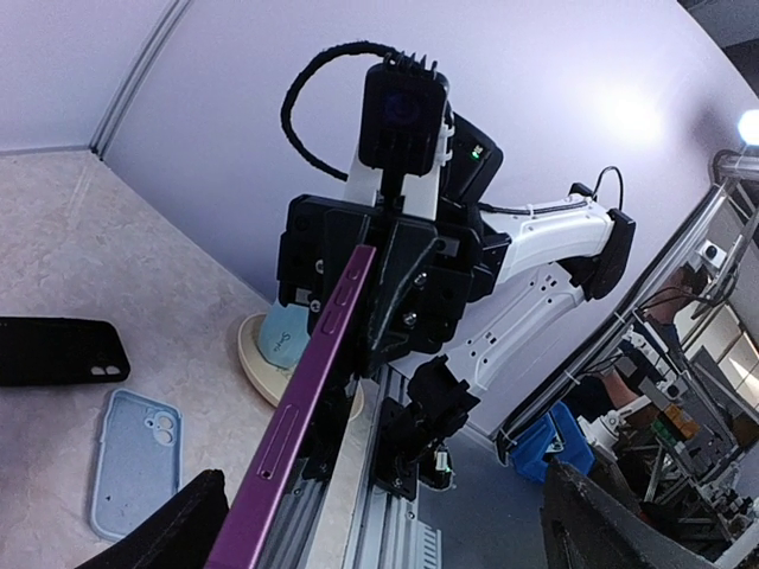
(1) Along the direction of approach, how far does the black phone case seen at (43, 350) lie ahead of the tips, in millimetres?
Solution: 180 millimetres along the approach axis.
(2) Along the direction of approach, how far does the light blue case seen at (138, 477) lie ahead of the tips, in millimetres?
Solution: 124 millimetres along the approach axis.
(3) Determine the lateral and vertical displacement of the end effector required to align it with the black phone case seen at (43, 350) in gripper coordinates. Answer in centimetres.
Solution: Aligning the claw with the black phone case seen at (43, 350) in the tool frame takes 31.4 centimetres to the left and 9.8 centimetres down.
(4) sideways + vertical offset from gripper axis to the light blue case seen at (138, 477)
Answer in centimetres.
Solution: To center the light blue case seen at (138, 477) on the tool axis, the gripper moves 20.4 centimetres to the left and 18.3 centimetres down.
